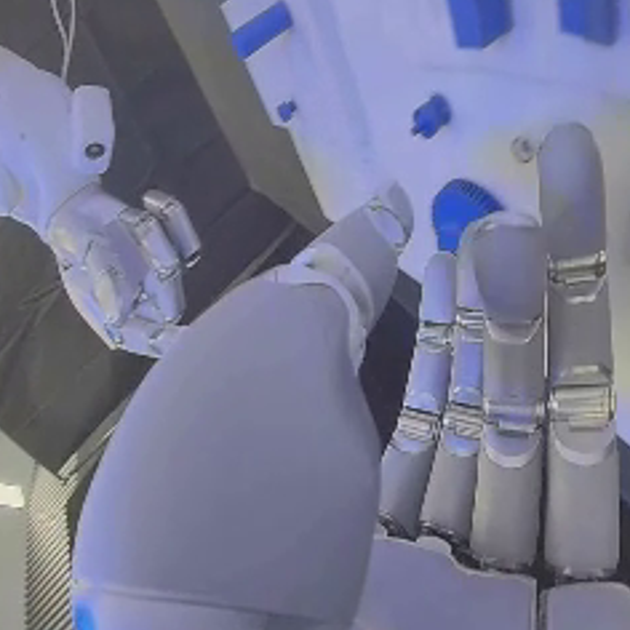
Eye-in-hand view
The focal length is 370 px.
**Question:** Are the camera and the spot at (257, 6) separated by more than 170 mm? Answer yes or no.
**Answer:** yes

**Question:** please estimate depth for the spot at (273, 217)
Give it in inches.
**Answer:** about 57.6 in

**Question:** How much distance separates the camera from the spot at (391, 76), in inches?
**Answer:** about 7.3 in

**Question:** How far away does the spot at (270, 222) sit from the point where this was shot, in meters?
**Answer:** about 1.461 m

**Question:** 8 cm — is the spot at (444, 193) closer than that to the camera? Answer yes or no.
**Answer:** no

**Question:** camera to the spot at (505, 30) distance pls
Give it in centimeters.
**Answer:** about 9.7 cm

